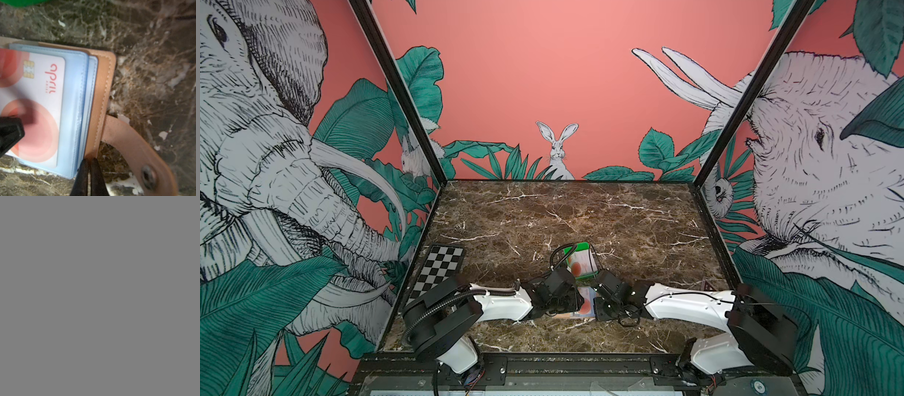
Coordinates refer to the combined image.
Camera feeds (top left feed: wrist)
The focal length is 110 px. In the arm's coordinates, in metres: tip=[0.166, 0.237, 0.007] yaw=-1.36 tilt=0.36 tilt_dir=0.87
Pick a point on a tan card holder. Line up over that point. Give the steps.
Tan card holder: pixel (102, 101)
Spot straight below the gripper: (88, 163)
Error right in the image ≈ 0.011 m
Error up in the image ≈ 0.052 m
Image right, in the arm's axes = (cos(yaw), sin(yaw)) = (cos(-1.36), sin(-1.36)) = (0.209, -0.978)
Image up, in the arm's axes = (-sin(yaw), cos(yaw)) = (0.978, 0.209)
Move = error right × image right + error up × image up = 0.011 × (0.209, -0.978) + 0.052 × (0.978, 0.209) = (0.053, 0.000) m
Target = tip + move = (0.166, 0.237) + (0.053, 0.000) = (0.219, 0.237) m
Length of the move = √(0.053² + 0.000²) = 0.053 m
Lined up already (within 0.02 m)? 0.053 ≥ 0.02, so no
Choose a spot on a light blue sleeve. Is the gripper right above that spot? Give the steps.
Light blue sleeve: pixel (76, 101)
Spot straight below the gripper: (88, 163)
Error right in the image ≈ -0.005 m
Error up in the image ≈ 0.053 m
Image right, in the arm's axes = (cos(yaw), sin(yaw)) = (cos(-1.36), sin(-1.36)) = (0.209, -0.978)
Image up, in the arm's axes = (-sin(yaw), cos(yaw)) = (0.978, 0.209)
Move = error right × image right + error up × image up = -0.005 × (0.209, -0.978) + 0.053 × (0.978, 0.209) = (0.051, 0.016) m
Target = tip + move = (0.166, 0.237) + (0.051, 0.016) = (0.217, 0.253) m
Length of the move = √(0.051² + 0.016²) = 0.053 m
Lined up (within 0.02 m)? 0.053 ≥ 0.02, so no
